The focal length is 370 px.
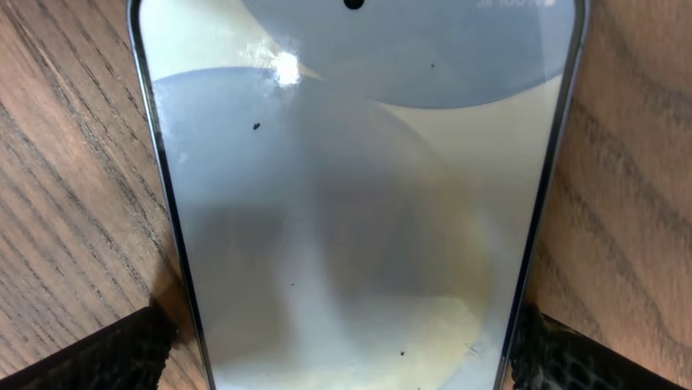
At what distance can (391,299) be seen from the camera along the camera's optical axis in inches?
3.52

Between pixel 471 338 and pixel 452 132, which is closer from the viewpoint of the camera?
pixel 452 132

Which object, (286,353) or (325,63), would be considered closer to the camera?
(325,63)

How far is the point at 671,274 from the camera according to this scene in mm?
91

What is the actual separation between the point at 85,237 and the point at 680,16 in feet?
0.441

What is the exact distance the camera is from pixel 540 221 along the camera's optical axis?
85 millimetres

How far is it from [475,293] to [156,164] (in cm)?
8.1

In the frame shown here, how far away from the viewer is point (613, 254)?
3.49 inches

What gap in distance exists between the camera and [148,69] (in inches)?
2.80

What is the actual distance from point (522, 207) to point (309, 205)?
0.048 m

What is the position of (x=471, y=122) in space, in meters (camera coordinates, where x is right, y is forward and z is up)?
(0.025, 0.074, 0.015)

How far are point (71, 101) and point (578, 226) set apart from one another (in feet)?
0.378

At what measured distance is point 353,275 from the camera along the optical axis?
0.285 feet

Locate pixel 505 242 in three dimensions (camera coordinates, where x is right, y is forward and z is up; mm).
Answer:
(37, 86, -11)

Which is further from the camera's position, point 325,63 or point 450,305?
point 450,305

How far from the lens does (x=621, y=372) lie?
6.3 centimetres

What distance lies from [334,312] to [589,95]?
0.074m

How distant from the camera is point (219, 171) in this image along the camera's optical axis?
78 mm

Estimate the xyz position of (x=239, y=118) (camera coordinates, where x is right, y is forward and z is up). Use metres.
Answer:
(-0.021, 0.073, 0.015)

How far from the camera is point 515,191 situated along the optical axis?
0.081 meters

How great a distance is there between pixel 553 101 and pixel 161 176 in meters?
0.084
